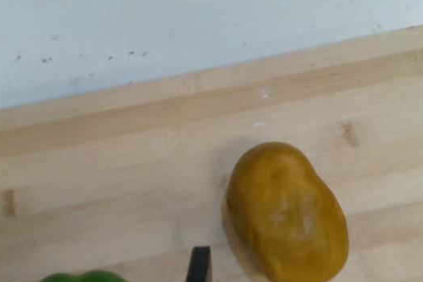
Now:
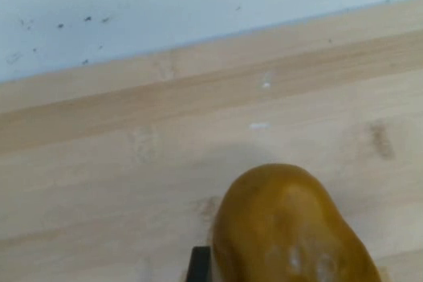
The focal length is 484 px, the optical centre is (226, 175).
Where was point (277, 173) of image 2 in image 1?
[272, 146]
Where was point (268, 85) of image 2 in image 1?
[266, 96]
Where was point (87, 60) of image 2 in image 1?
[130, 81]
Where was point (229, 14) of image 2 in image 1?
[237, 48]
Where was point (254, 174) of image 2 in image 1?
[256, 148]
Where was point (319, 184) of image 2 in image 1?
[301, 154]
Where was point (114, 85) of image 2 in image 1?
[152, 97]
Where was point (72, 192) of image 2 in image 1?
[122, 172]
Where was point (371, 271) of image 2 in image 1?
[337, 210]
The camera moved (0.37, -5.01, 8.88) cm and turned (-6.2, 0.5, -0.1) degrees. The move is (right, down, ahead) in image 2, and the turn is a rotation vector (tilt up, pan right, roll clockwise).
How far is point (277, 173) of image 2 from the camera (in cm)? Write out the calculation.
In image 1: (272, 146)
Lens distortion: small
With the camera's turn undone = (272, 146) rotated by (6.2, -0.5, 0.1) degrees = (268, 93)
Parallax in y = 93 - 173 = -80 px
Pixels from centre = 93 - 175 = -82 px
Depth = (focal length × move down - pixels from centre × move ahead) / parallax = (484 × (-5.01) - (-82) × 8.88) / (-80) = (-2424.84 - (-728.16)) / (-80) = -1696.68 / (-80) = 21.2 cm
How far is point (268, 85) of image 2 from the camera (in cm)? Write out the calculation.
In image 1: (266, 96)
Lens distortion: small
With the camera's turn undone = (266, 96) rotated by (6.2, -0.5, 0.1) degrees = (263, 41)
Parallax in y = 41 - 85 = -44 px
Pixels from centre = 41 - 175 = -134 px
Depth = (focal length × move down - pixels from centre × move ahead) / parallax = (484 × (-5.01) - (-134) × 8.88) / (-44) = (-2424.84 - (-1189.92)) / (-44) = -1234.92 / (-44) = 28.1 cm
